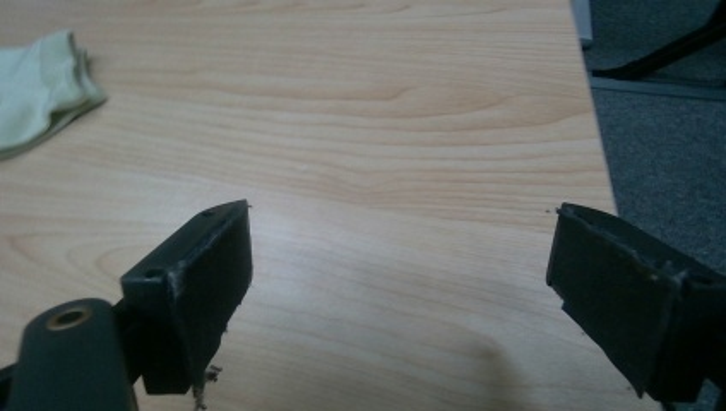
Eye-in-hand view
- the sock at (38, 89) depth estimate: 0.21m.
- the surface at (632, 247) or the surface at (139, 213) nearer camera: The surface at (632, 247).
- the surface at (420, 214) depth from viewpoint: 0.15m.
- measured distance the surface at (471, 394) to the sock at (38, 89): 0.27m.
- sensor-to-surface at (285, 276) distance: 0.14m.
